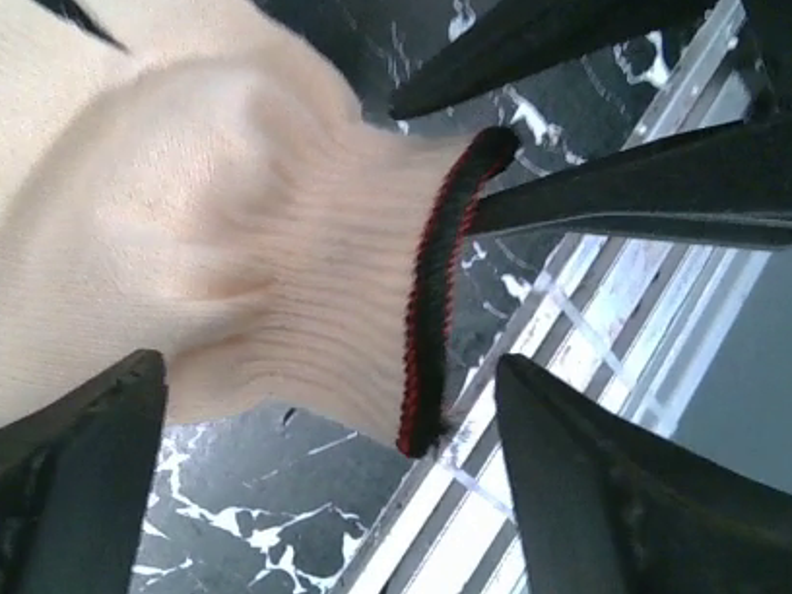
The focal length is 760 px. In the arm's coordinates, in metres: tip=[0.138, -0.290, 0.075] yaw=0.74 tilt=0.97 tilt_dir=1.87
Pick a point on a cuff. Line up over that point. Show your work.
Cuff: pixel (437, 299)
Where the gripper would land: (276, 356)
Offset right in the picture ~ 0.014 m
Offset up in the picture ~ 0.014 m
Picture right, in the arm's axes = (cos(yaw), sin(yaw)) = (cos(0.74), sin(0.74)) = (0.738, 0.674)
Picture up, in the arm's axes = (-sin(yaw), cos(yaw)) = (-0.674, 0.738)
Move = offset right * picture right + offset up * picture up = 0.014 * (0.738, 0.674) + 0.014 * (-0.674, 0.738) = (0.001, 0.020) m
Target = tip + move = (0.138, -0.290) + (0.001, 0.020) = (0.139, -0.270) m
Length of the move = sqrt(0.001**2 + 0.020**2) = 0.02002 m
Lined up before moving (within 0.02 m)? 0.02002 >= 0.02, so no
